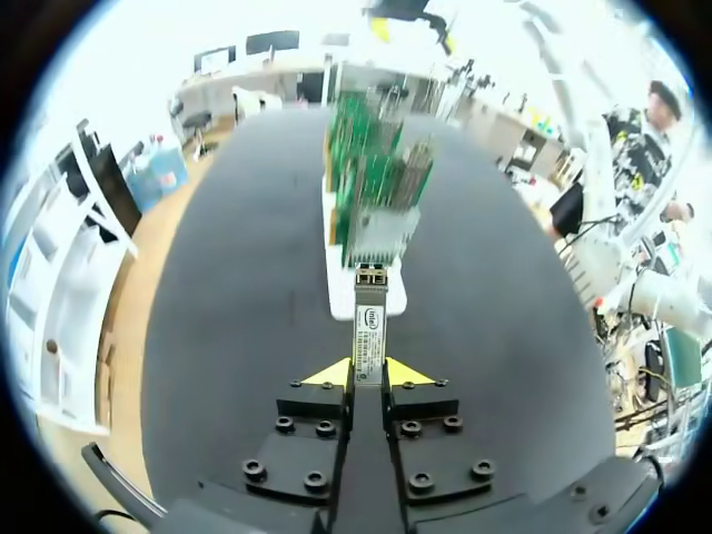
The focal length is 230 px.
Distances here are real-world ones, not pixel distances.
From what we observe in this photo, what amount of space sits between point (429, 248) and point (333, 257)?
13.1 cm

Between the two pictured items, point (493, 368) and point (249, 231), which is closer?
point (493, 368)

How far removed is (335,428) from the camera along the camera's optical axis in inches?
2.61

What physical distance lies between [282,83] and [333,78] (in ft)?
2.396

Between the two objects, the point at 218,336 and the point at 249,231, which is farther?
the point at 249,231

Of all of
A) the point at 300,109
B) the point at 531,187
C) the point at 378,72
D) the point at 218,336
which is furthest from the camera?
the point at 378,72

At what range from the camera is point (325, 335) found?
0.730 ft

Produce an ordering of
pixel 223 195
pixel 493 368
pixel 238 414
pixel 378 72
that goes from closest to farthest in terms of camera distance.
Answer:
1. pixel 238 414
2. pixel 493 368
3. pixel 223 195
4. pixel 378 72

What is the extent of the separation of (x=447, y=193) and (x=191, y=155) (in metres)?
2.542

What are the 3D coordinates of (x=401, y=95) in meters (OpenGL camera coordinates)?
(0.318, 1.642, -1.701)

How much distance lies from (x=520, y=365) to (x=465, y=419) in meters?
0.103

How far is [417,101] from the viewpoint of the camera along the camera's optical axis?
2.192 meters

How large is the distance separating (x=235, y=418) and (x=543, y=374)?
0.358 metres

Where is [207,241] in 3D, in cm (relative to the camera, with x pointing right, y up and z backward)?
(-21.1, 4.0, -25.8)

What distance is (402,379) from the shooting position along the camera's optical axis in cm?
9.0

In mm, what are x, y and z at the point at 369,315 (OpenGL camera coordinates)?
(1, -19, -101)

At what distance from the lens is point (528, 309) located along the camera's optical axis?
0.903ft

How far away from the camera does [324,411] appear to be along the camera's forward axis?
0.233 feet

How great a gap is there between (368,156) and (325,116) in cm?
54.2

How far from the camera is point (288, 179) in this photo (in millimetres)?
348

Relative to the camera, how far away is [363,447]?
6.52 inches

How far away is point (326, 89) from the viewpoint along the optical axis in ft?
5.792

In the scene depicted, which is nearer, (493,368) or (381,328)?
(381,328)
